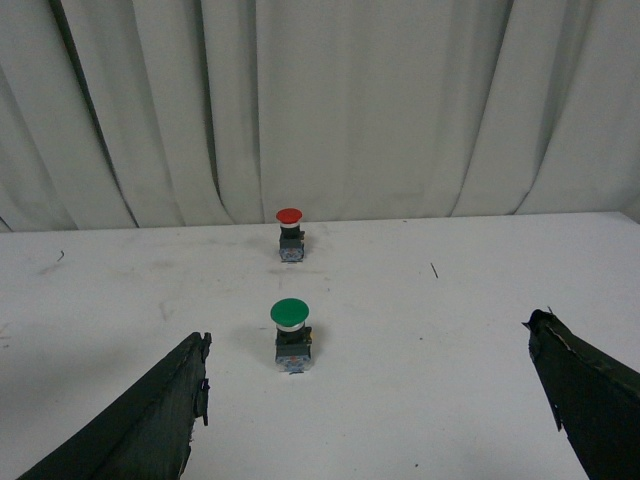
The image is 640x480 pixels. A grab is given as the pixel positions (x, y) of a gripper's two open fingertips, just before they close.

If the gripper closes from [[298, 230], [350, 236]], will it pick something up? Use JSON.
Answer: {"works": false, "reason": "finger_hits_object"}

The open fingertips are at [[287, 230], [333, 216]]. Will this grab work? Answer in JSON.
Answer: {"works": false, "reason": "finger_hits_object"}

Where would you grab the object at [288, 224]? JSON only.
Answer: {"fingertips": [[269, 238], [311, 228]]}

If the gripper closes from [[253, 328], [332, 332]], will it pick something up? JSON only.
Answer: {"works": true}

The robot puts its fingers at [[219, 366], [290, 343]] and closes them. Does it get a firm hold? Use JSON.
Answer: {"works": false, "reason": "finger_hits_object"}

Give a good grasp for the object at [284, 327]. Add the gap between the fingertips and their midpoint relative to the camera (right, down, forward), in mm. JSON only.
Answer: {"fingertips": [[263, 332], [320, 333]], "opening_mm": 59, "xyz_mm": [-30, 91, 414]}

